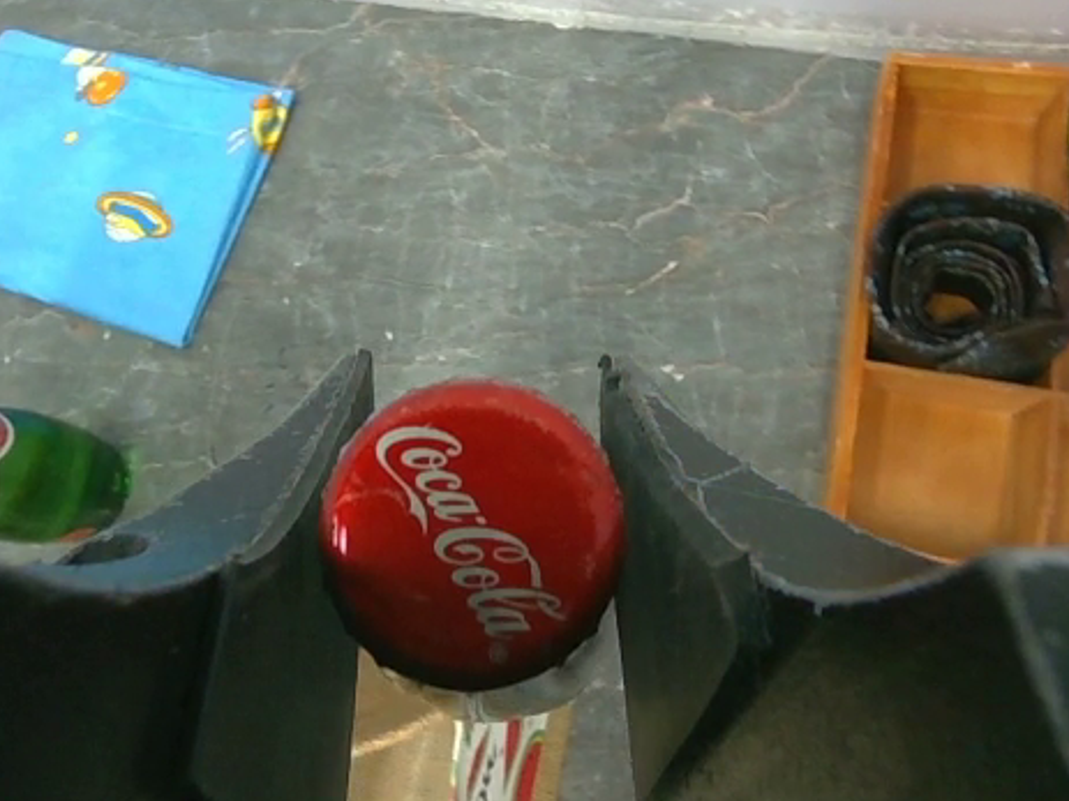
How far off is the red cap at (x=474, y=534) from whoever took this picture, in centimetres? Roughly 9.3 centimetres from the viewpoint.
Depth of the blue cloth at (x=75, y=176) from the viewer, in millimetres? I'd say 607 millimetres.
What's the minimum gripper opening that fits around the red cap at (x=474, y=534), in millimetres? I'd estimate 32 millimetres.
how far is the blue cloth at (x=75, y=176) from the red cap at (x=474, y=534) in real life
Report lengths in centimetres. Somewhere around 59.7 centimetres.
